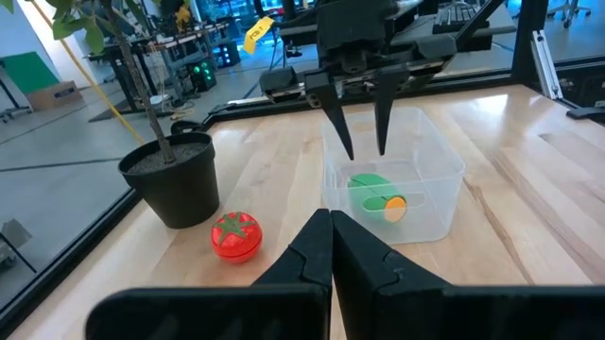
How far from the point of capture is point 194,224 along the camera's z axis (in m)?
0.412

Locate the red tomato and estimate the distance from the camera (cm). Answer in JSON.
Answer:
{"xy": [234, 234], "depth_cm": 31.9}

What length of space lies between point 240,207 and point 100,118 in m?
5.172

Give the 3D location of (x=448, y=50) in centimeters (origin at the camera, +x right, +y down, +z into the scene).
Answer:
(12.7, -10.9, 26.9)

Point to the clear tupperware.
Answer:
[431, 175]

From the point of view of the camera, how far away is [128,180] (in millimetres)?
367

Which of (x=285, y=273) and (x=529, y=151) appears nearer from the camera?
(x=285, y=273)

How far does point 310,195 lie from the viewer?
17.04 inches

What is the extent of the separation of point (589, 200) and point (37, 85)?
6797 mm

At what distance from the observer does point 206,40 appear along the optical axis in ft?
15.119

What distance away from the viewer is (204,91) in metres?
4.611

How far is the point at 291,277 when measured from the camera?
6.2 centimetres

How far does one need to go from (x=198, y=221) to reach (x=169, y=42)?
442.7 cm

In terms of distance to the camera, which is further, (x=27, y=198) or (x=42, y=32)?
(x=42, y=32)

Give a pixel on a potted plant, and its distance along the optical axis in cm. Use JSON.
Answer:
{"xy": [174, 179], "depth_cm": 36.1}

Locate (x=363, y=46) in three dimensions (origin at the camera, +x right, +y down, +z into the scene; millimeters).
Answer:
(53, -115, 278)

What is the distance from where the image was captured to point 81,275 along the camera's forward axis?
362mm

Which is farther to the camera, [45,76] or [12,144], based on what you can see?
[45,76]

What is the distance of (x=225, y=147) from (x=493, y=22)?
85.4 cm

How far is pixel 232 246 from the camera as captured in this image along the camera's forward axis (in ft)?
1.042
